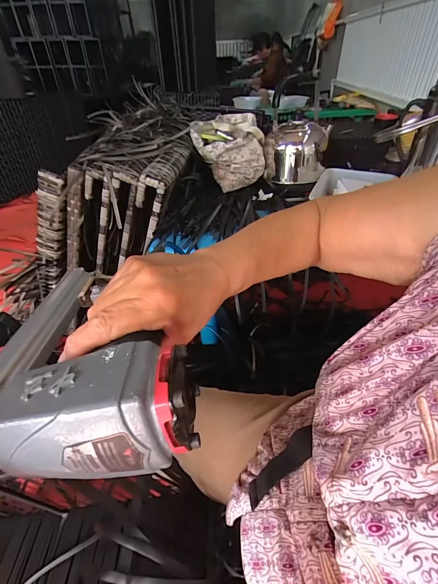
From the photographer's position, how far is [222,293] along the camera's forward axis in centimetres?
26.9

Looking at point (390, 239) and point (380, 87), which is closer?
point (390, 239)

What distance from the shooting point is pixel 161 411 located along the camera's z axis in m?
0.148

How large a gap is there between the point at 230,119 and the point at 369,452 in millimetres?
1096

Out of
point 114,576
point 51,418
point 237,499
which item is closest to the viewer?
point 51,418

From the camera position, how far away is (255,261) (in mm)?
308

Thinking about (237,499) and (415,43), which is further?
(415,43)

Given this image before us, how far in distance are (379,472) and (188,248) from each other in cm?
62.0

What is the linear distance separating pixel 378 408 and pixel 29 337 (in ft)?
0.946

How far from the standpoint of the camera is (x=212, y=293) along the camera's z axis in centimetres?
25.8

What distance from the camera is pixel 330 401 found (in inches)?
10.33

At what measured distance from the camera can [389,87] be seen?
6.615 ft

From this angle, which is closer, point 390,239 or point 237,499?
point 390,239

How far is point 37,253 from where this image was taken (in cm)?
91.1

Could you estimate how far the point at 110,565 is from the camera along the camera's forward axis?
308mm

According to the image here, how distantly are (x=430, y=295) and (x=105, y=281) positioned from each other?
31.5 centimetres

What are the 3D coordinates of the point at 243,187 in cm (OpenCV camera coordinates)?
(7.8, -33.7, 95.3)

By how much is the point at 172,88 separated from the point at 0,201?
5.354ft

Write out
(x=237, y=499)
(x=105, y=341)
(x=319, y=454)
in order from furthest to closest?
1. (x=237, y=499)
2. (x=319, y=454)
3. (x=105, y=341)

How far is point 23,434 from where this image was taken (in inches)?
5.79

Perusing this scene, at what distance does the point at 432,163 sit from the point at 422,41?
146.0 cm

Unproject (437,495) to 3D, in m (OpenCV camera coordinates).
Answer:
(0.115, 0.107, 0.155)

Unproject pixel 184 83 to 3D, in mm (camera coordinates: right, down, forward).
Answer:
(-272, -1623, 2298)
